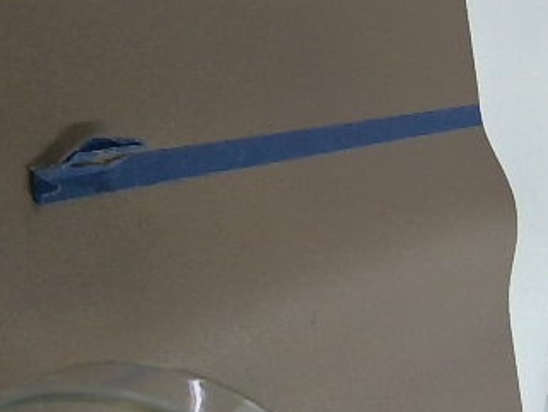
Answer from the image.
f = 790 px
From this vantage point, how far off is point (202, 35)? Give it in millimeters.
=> approx. 258 millimeters
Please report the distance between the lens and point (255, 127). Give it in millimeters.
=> approx. 271 millimeters
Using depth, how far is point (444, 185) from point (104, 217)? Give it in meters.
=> approx. 0.167 meters
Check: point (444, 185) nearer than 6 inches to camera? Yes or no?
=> no
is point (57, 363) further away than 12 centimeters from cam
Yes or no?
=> yes
